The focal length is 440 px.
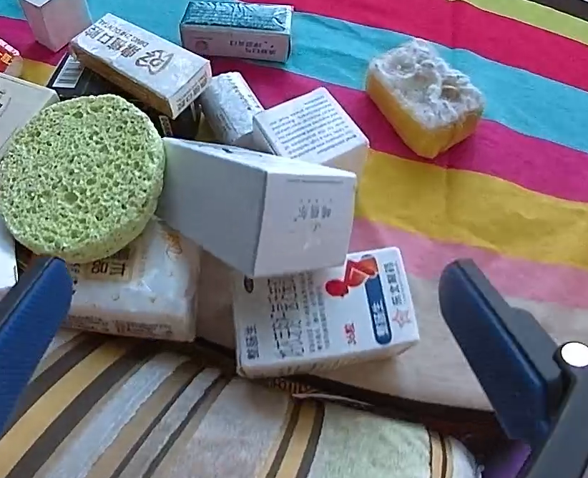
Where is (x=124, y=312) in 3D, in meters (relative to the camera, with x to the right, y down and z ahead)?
(-0.066, 0.032, 0.166)

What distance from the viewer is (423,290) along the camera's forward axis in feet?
0.678

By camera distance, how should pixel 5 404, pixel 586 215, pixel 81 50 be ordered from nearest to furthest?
pixel 5 404 → pixel 81 50 → pixel 586 215

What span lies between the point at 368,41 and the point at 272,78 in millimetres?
76

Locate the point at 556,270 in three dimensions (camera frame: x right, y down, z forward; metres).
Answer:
(0.142, 0.025, 0.210)

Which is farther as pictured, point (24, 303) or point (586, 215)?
point (586, 215)

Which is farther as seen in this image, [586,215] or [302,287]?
[586,215]

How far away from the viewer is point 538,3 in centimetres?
31.5

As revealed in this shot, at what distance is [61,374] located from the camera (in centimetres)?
14.8

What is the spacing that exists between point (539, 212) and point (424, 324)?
0.318 feet

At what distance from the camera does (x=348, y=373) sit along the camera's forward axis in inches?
7.57

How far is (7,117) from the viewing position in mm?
179

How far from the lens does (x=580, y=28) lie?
30.5cm

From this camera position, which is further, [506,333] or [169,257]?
[169,257]

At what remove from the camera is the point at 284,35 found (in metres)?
0.243

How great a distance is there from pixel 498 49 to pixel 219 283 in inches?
10.15

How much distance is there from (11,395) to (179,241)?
0.376 feet

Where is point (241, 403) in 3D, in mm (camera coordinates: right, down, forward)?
(-19, 66, 165)

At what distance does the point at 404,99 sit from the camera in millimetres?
221

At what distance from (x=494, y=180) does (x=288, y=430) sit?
0.170 meters

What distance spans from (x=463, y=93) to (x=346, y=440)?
0.182 metres

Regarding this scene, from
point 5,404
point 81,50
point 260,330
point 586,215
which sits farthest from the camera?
point 586,215

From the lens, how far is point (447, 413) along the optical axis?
0.188 meters
